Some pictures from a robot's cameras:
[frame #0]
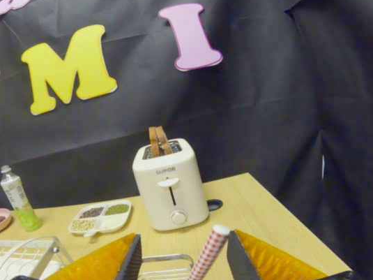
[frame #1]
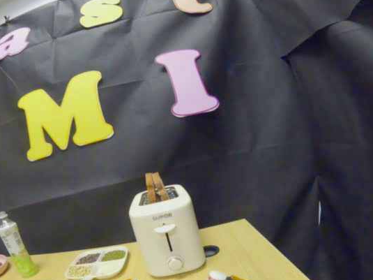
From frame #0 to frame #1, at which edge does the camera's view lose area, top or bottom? bottom
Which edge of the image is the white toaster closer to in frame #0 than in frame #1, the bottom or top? top
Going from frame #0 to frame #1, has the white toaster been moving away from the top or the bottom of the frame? the top
